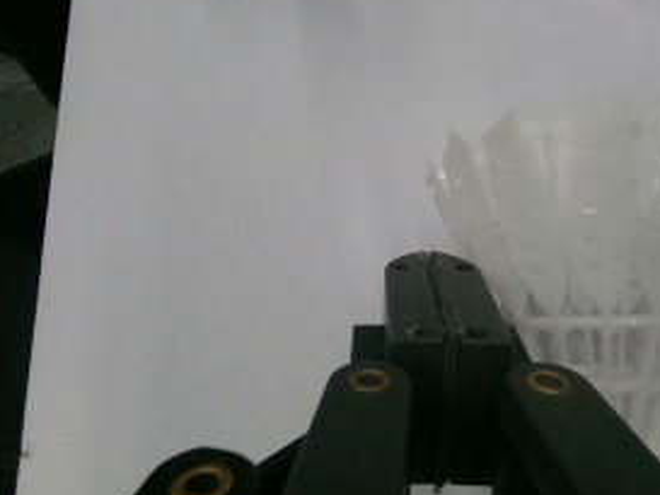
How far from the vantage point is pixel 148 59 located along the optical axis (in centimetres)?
19.0

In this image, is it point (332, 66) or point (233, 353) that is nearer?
point (233, 353)

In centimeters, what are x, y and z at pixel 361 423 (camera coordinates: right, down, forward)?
(0.4, 2.1, 6.1)

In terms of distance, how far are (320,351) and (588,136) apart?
0.079m

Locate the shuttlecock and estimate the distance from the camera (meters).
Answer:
(615, 242), 0.090 meters

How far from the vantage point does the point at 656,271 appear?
3.46 inches

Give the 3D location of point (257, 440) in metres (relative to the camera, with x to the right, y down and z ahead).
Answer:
(-0.017, 0.047, 0.128)

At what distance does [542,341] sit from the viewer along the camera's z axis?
92 mm

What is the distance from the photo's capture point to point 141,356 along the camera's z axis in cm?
14.5

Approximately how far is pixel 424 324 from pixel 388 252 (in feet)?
0.201

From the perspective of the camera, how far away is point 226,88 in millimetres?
175

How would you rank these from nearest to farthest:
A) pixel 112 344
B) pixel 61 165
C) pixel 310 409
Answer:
pixel 310 409 < pixel 112 344 < pixel 61 165

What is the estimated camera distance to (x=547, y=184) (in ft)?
0.329

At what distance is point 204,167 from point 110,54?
2.66 inches

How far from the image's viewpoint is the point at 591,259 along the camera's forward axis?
9.0 centimetres

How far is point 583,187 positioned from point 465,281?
30mm

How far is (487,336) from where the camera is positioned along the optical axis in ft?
0.240

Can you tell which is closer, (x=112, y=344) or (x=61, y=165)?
(x=112, y=344)
